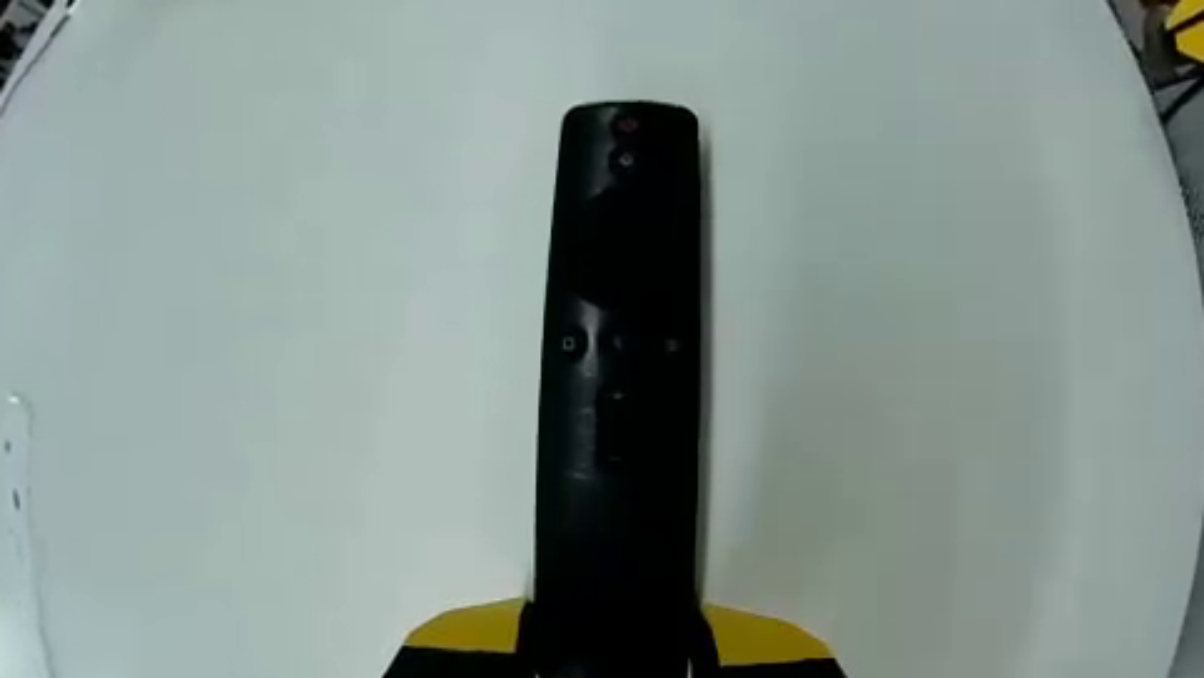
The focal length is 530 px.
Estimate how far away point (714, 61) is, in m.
0.15
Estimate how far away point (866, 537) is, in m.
0.12
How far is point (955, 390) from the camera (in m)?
0.13
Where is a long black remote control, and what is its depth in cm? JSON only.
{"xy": [624, 310], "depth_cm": 11.6}
